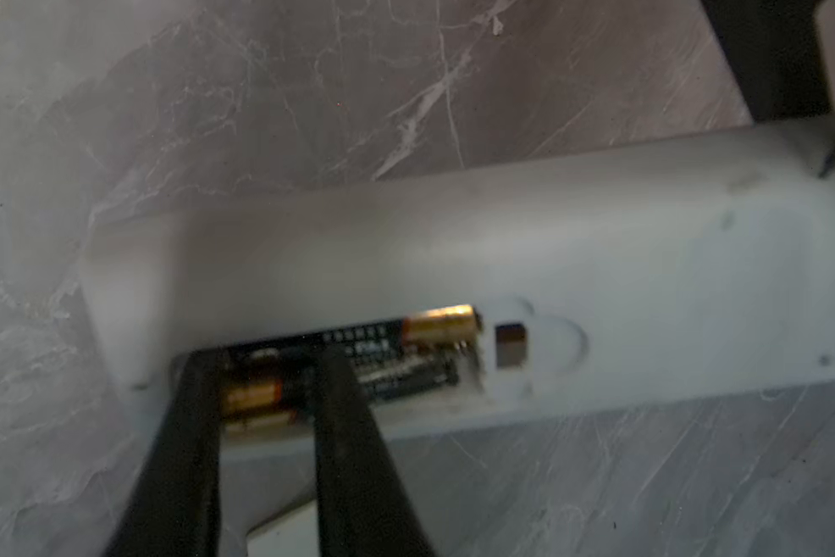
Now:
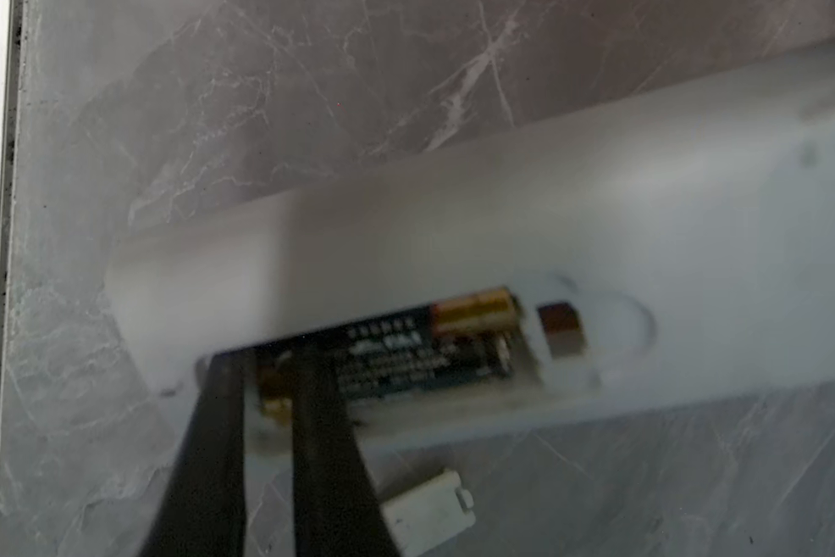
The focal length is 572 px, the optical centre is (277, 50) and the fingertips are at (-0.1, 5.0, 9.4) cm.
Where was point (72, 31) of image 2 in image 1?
[46, 26]
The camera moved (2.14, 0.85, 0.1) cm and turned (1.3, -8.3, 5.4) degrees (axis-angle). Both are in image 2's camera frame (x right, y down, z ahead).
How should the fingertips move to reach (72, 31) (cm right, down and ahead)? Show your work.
Same point in image 1: (46, 26)
Lens distortion: small
Corrected for the turn = (46, 26) rotated by (-1.3, 8.3, -5.4) degrees = (137, 57)
Shift in x = 137 - 72 = 65 px
Pixels from centre = 137 - 277 = -140 px
Depth = (focal length × move right - pixels from centre × move ahead) / shift = (572 × 2.14 - (-140) × 0.1) / 65 = (1224.08 - (-14)) / 65 = 1238.08 / 65 = 19.0 cm
Right of the camera = (x - centre x) × depth / focal length = (72 - 277) × 19.0 / 572 = -6.8 cm
Down from the camera = (y - centre y) × depth / focal length = (31 - 50) × 19.0 / 572 = -0.6 cm
Offset = (right, down, depth) - fingertips = (-6.8, -0.6, 19.0) - (-0.1, 5.0, 9.4) = (-6.7, -5.6, 9.6) cm
Would the fingertips close on that exact spot? no
